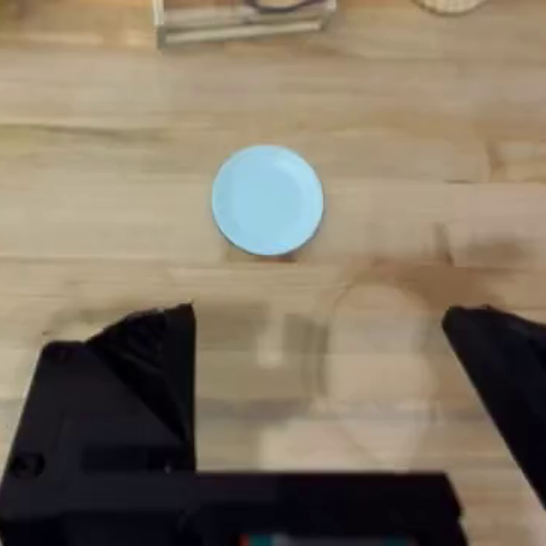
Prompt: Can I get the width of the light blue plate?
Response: 11.2 cm

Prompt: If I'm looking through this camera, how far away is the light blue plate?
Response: 56.7 cm

